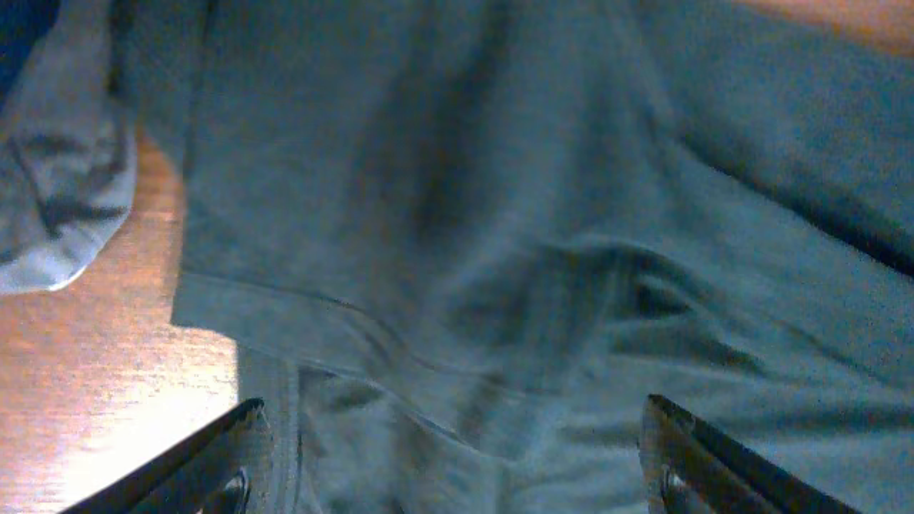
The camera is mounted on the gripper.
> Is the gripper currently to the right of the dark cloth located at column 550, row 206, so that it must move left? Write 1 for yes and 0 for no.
0
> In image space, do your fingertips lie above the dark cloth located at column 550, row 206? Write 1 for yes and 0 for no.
0.
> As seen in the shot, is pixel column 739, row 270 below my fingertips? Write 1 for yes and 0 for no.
0.
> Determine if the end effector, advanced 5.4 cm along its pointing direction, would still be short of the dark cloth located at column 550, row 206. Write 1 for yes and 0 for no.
1
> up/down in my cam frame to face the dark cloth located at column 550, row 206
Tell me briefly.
Needs to go up.
